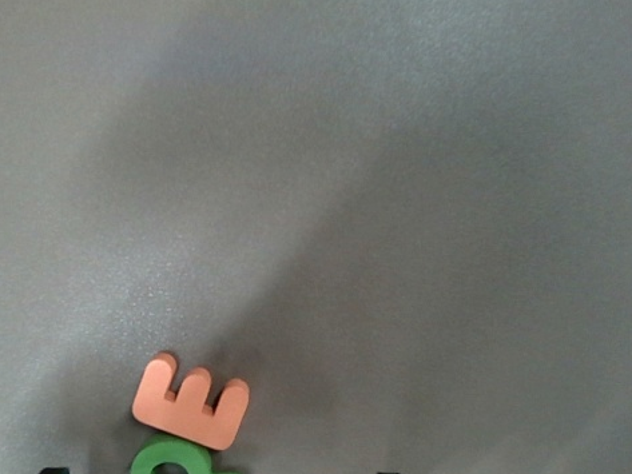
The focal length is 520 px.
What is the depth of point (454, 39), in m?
0.146
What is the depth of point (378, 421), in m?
0.160
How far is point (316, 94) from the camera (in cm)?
14.8
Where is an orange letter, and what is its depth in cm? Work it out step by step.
Location: (190, 403)
Edges: (139, 382), (242, 420)
Apparent size = sqrt((242 - 139)^2 + (420 - 382)^2) = 110 px
True size ≈ 3.2 cm
Distance = focal length * true size / apparent size = 520 * 3.2 / 110 = 15.1 cm
